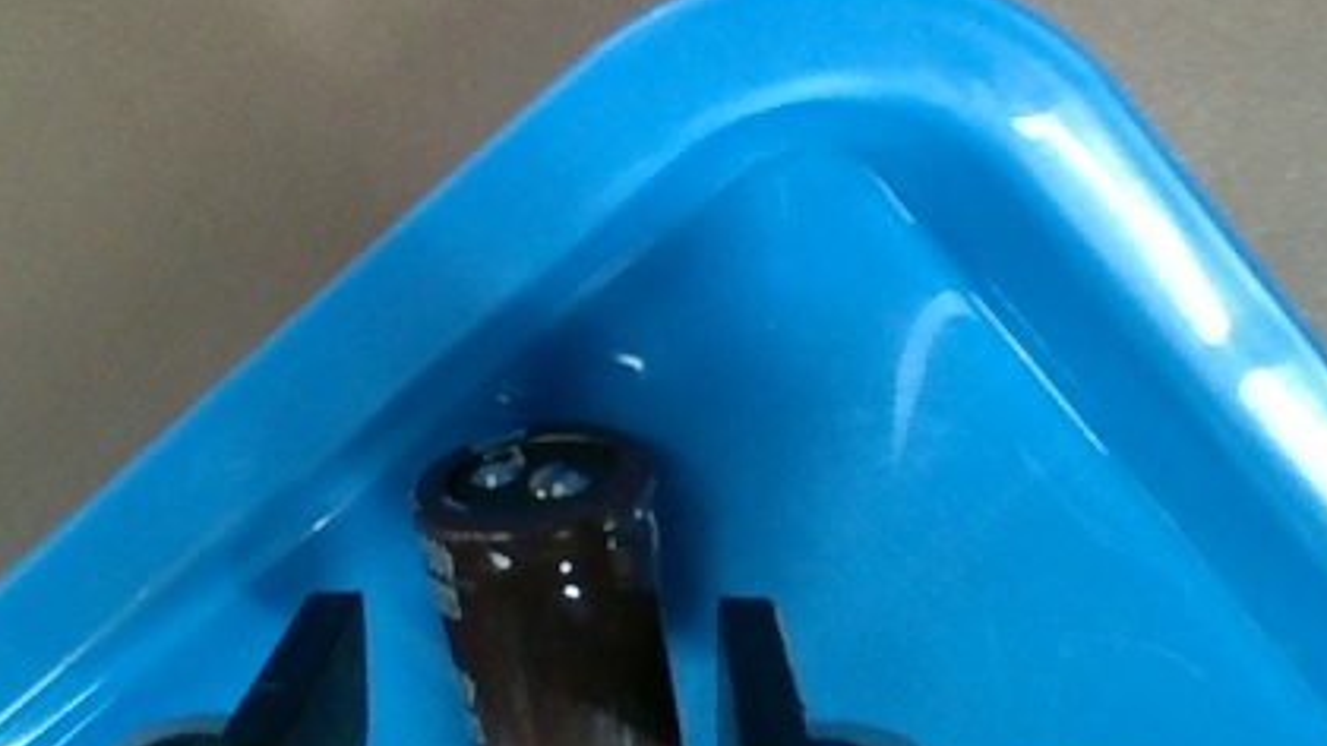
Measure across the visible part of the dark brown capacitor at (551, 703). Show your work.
Real size ≈ 2.3 cm
Edge pixels: (473, 720), (668, 679)
Size in the image = sqrt((668 - 473)^2 + (720 - 679)^2) = 199 px
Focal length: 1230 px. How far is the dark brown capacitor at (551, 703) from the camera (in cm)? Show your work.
Depth = focal length * real size / size in the image = 1230 * 2.3 / 199 = 14.2 cm
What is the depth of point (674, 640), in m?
0.17
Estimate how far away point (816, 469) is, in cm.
16.2
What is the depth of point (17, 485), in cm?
17.1
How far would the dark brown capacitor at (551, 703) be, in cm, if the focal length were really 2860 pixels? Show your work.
Depth = focal length * real size / size in the image = 2860 * 2.3 / 199 = 33.1 cm
